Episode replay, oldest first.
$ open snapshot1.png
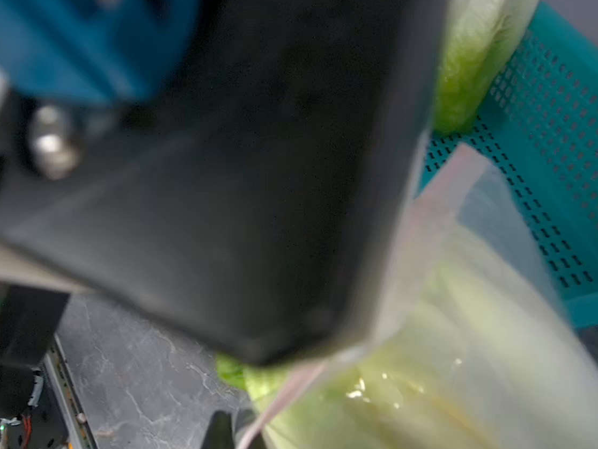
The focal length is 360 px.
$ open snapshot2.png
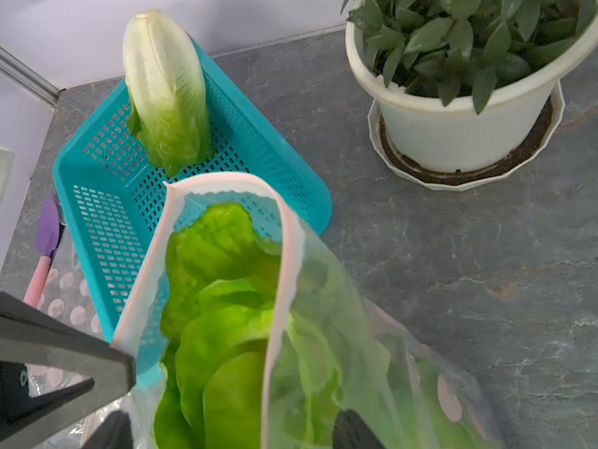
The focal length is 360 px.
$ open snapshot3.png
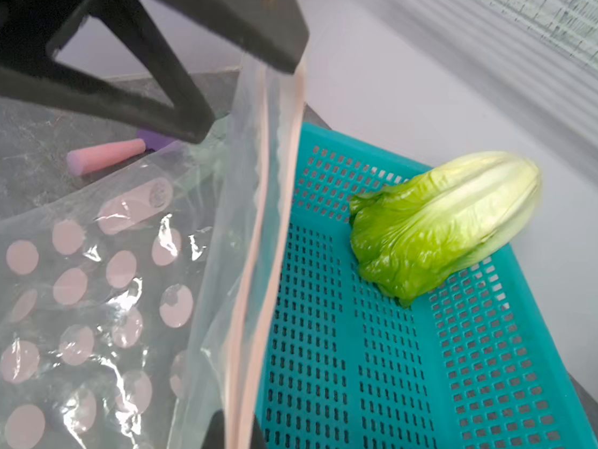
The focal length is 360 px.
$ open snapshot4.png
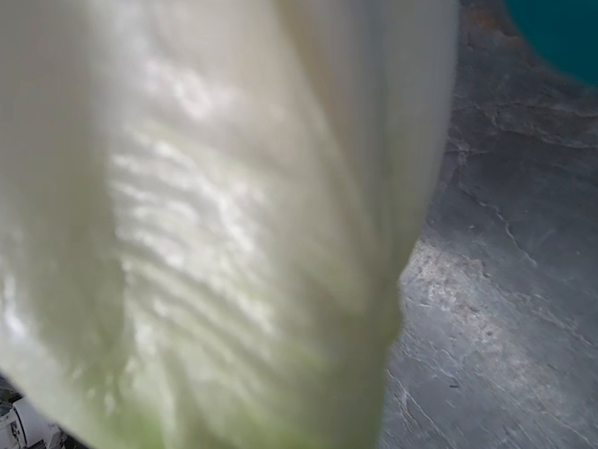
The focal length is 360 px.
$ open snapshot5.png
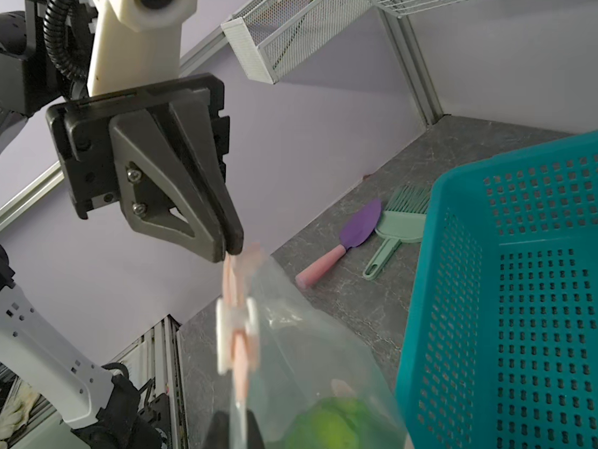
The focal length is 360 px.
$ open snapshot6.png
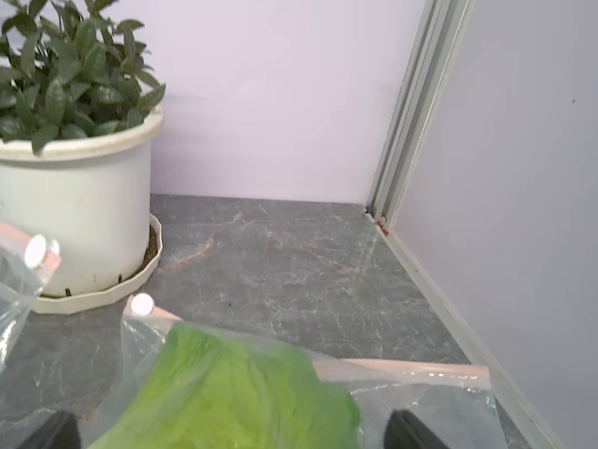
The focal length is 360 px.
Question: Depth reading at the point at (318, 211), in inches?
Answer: around 20.4 inches

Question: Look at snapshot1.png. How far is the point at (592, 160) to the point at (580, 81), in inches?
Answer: around 2.5 inches

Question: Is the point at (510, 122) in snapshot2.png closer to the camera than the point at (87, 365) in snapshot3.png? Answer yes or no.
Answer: no

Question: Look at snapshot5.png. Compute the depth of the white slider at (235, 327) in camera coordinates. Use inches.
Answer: around 3.9 inches

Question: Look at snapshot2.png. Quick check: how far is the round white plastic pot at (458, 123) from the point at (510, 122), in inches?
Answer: around 2.0 inches

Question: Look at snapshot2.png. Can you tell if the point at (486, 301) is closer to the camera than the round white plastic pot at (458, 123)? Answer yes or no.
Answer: no

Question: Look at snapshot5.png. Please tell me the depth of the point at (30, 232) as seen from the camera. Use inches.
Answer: around 24.9 inches

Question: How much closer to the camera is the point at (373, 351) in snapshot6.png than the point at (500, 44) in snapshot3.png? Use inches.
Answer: 6.6 inches

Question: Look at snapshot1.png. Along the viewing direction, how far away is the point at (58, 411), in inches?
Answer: around 16.1 inches

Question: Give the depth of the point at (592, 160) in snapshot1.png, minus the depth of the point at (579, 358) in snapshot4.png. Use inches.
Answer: 6.9 inches

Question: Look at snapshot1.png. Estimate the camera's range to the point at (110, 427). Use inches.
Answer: around 15.4 inches

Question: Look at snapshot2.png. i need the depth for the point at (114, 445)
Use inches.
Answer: around 3.0 inches

